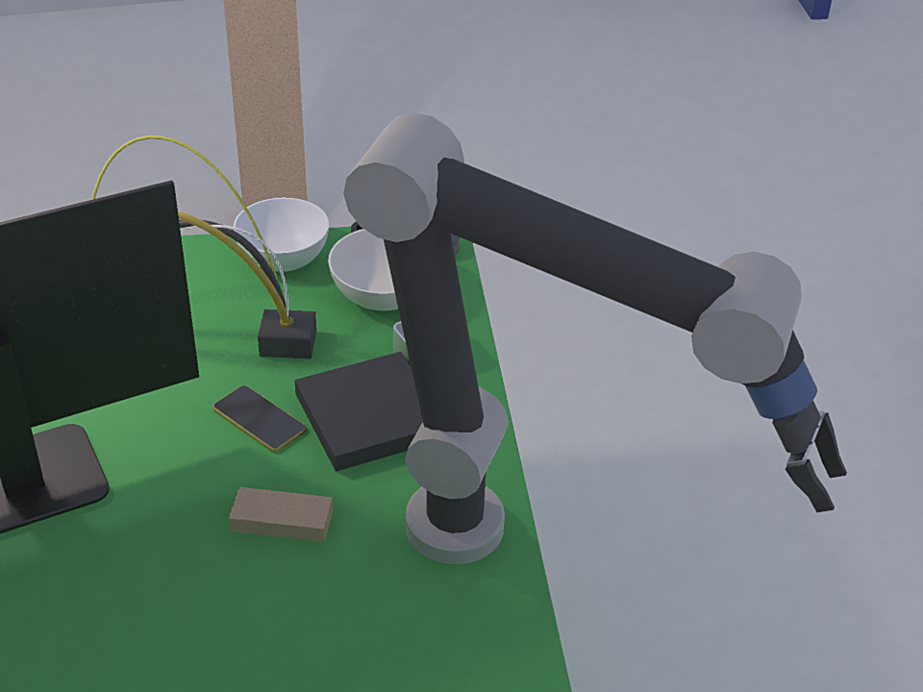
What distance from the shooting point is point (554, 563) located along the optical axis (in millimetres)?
2878

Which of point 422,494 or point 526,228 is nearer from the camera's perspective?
point 526,228

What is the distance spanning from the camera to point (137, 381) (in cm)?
199.6

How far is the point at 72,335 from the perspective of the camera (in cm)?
189.6

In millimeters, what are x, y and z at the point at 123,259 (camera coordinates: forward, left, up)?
(1859, 449, 116)

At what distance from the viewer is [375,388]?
2140 millimetres

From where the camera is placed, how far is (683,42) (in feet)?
15.03

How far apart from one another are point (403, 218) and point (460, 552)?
0.54 meters

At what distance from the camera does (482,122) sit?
4175 millimetres

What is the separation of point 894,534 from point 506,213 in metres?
1.73

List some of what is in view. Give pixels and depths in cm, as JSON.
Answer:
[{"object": "bowl", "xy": [286, 231], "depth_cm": 246.9}]

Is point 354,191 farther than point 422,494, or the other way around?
point 422,494

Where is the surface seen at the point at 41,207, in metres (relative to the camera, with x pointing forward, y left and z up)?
(3.789, 1.137, 0.377)

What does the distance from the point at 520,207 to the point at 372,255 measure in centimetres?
85.5

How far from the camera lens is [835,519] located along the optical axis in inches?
117.78

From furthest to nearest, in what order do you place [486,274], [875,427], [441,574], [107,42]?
1. [107,42]
2. [486,274]
3. [875,427]
4. [441,574]

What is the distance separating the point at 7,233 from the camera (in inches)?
69.06

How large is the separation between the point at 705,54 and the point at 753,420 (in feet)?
5.65
